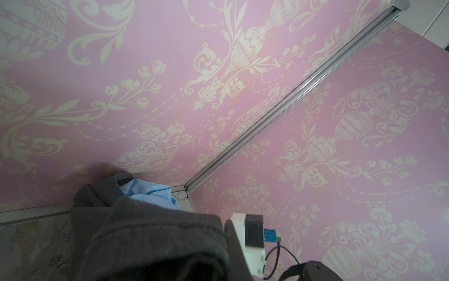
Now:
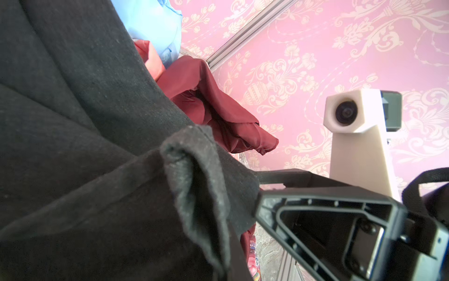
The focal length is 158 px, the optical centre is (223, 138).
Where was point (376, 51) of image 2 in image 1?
[311, 186]
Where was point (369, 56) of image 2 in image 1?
[308, 189]
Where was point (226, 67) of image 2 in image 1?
[202, 189]
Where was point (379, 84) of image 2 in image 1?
[321, 214]
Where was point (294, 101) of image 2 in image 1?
hidden
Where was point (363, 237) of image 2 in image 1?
out of view
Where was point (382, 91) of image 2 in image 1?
moved
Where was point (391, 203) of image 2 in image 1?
moved
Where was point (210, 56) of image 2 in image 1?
[187, 182]
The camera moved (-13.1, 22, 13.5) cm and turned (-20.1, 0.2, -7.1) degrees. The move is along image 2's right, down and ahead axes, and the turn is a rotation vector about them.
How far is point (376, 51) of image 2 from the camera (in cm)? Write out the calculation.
Same point in image 1: (311, 186)
Lens distortion: small, but non-square pixels can throw off triangulation
Estimated depth ≈ 43.2 cm
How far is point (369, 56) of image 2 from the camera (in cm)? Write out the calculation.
Same point in image 1: (308, 189)
Lens distortion: small, but non-square pixels can throw off triangulation
Estimated depth ≈ 44.0 cm
